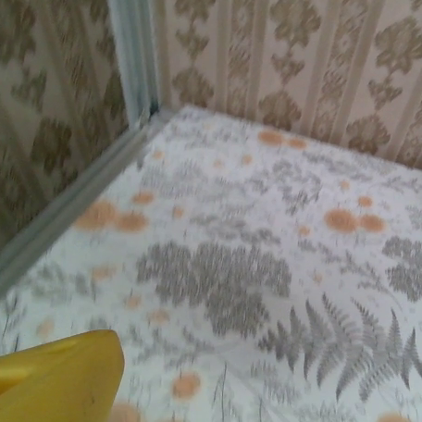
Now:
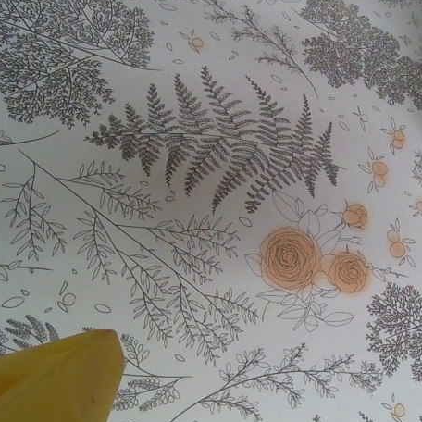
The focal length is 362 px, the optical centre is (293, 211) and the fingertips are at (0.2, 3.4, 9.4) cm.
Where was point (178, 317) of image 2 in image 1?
out of view
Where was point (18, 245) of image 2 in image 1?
out of view
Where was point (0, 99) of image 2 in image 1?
[209, 322]
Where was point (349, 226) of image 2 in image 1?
out of view
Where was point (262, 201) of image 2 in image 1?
[371, 392]
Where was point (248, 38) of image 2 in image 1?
[349, 272]
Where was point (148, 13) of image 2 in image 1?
[287, 261]
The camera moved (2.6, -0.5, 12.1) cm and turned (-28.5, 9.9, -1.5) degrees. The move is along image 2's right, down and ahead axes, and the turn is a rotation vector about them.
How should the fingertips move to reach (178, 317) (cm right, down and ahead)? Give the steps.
In image 1: out of view, so can't triangulate
Depth by eye ~ 19.6 cm
Right of the camera = (x - centre x) * depth / focal length = (178 - 293) * 19.6 / 362 = -6.2 cm
Down from the camera = (y - centre y) * depth / focal length = (317 - 211) * 19.6 / 362 = 5.7 cm
From the fingertips = (right, down, depth) - fingertips = (-6.2, 5.7, 19.6) - (0.2, 3.4, 9.4) = (-6.4, 2.3, 10.2) cm
Would the fingertips close on that exact spot? no
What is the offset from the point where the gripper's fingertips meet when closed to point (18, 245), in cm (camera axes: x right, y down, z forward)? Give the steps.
In image 1: out of view, so can't triangulate
Depth by eye ~ 18.0 cm
Right of the camera ~ -13.9 cm
Down from the camera ~ 1.7 cm
From the fingertips = (right, down, depth) - fingertips = (-13.9, 1.7, 18.0) - (0.2, 3.4, 9.4) = (-14.1, -1.7, 8.6) cm
Would the fingertips close on that exact spot? no
